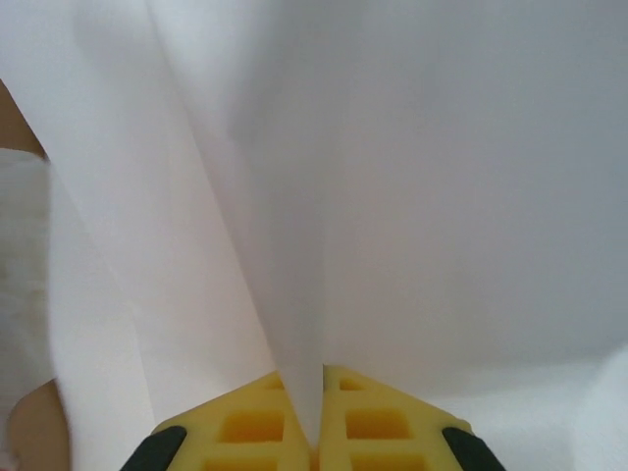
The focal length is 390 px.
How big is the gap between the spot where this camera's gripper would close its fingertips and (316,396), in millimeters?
18

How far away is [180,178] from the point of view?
0.16 metres

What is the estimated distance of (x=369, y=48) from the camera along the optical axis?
5.93 inches

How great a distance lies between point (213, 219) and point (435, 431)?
0.410ft

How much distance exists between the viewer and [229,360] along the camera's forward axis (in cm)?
17.0

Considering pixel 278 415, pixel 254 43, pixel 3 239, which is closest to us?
pixel 278 415

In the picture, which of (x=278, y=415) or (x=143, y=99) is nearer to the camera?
(x=278, y=415)

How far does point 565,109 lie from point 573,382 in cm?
10.7

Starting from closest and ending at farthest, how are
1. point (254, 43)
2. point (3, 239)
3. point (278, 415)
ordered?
point (278, 415)
point (254, 43)
point (3, 239)

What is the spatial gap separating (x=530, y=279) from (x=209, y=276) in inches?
5.18

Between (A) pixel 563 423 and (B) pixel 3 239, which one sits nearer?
(A) pixel 563 423

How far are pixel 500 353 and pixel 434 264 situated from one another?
0.148 ft

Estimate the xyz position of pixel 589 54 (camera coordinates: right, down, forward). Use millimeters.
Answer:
(104, -70, 144)

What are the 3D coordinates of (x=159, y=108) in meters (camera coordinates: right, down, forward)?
(-0.065, -0.055, 0.161)

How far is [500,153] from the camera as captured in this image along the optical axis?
150 millimetres

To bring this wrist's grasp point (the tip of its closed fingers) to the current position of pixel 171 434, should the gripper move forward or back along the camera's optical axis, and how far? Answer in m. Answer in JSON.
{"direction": "back", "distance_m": 0.032}

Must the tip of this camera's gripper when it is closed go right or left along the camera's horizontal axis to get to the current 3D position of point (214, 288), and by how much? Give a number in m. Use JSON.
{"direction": "left", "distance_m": 0.044}

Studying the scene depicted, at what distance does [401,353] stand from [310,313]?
4.1 cm

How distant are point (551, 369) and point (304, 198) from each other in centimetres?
12.1

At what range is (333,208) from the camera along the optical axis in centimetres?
15.7

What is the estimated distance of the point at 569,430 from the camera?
15.2 cm

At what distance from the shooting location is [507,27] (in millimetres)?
146

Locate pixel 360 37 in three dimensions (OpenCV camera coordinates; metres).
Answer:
(0.018, -0.079, 0.150)

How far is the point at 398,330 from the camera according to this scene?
0.16 metres

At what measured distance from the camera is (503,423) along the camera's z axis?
15.5 centimetres

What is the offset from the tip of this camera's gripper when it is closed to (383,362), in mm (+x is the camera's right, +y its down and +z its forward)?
(28, 16, 67)
